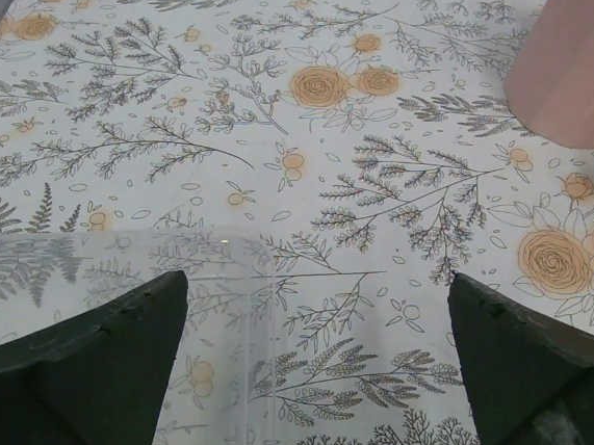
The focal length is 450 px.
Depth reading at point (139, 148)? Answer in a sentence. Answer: It's roughly 0.283 meters from the lens.
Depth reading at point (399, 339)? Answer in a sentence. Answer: It's roughly 0.216 meters from the lens.
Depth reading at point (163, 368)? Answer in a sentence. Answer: It's roughly 0.130 meters from the lens.
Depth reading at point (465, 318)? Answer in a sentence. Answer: It's roughly 0.128 meters from the lens.
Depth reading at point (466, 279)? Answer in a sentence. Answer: It's roughly 0.133 meters from the lens.
